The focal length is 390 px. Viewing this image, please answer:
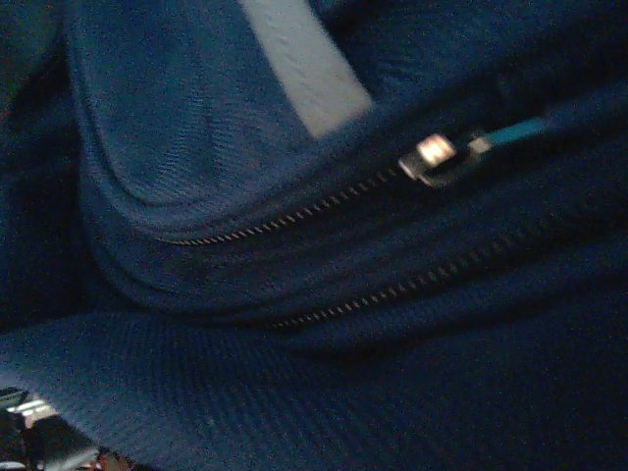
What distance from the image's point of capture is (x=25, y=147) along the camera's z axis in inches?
9.88

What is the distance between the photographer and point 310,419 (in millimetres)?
64

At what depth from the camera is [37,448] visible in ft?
1.280

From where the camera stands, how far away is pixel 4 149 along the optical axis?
246mm

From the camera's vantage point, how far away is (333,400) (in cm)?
7.2

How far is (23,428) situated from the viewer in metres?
0.394

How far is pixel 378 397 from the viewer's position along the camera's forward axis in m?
0.074

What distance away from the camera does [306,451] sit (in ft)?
0.182
